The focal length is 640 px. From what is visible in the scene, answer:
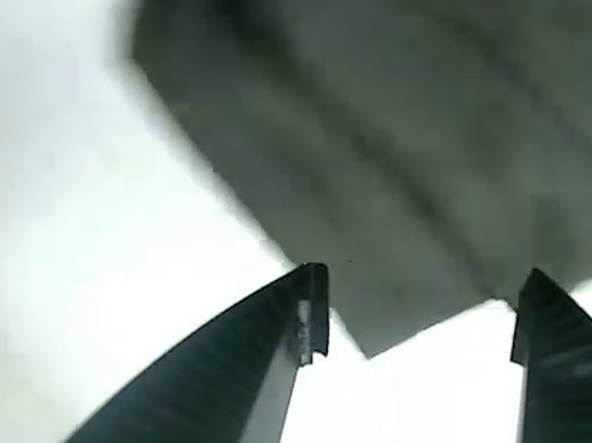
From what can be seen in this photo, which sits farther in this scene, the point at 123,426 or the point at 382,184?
the point at 382,184

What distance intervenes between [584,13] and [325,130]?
0.220 ft

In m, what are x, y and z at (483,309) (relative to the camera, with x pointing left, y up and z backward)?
(-0.055, -0.026, -0.187)

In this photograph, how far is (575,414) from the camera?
87 mm

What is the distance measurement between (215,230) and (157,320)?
3.9 centimetres

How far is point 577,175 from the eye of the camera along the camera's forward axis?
0.523ft

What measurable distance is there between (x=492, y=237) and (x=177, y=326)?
99 mm

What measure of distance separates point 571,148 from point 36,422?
19.7cm

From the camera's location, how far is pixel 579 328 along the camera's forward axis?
4.21 inches

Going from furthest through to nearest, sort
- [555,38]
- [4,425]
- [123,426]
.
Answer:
[4,425]
[555,38]
[123,426]

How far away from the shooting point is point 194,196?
0.179 metres

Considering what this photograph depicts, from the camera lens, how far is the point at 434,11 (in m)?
0.145

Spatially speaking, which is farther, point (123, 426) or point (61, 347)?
point (61, 347)

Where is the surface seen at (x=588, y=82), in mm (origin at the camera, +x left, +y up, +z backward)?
(-70, 33, -148)

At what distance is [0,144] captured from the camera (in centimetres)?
18.0

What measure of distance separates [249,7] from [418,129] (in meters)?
0.051

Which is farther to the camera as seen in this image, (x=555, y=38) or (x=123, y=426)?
(x=555, y=38)

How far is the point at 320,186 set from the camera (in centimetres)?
17.2

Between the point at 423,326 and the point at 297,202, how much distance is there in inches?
2.15

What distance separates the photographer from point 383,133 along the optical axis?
6.37 inches

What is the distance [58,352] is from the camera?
0.215 m

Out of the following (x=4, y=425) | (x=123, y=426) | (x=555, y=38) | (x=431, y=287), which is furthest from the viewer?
(x=4, y=425)

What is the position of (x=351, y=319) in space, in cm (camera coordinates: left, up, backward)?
(-1.7, -2.9, -19.4)
